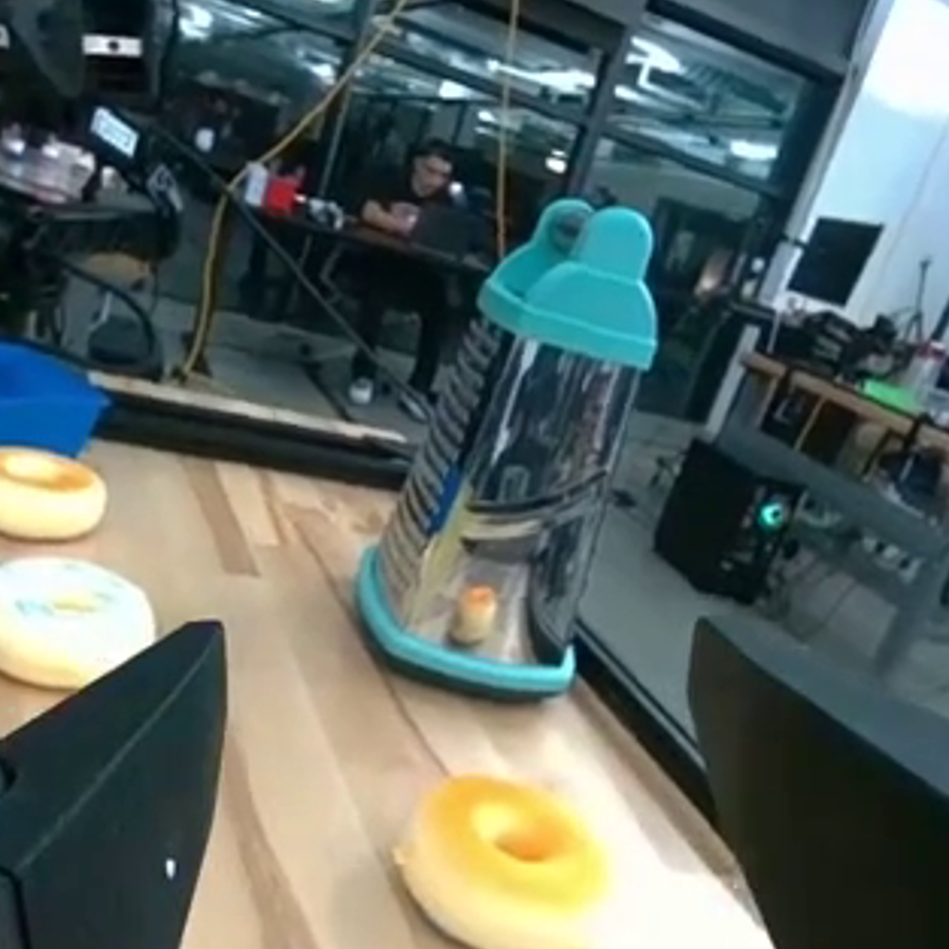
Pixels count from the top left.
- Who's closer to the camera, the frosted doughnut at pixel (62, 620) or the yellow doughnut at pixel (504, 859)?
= yellow doughnut
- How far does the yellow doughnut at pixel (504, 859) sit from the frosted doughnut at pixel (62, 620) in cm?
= 20.6
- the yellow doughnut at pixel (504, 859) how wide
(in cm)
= 7.2
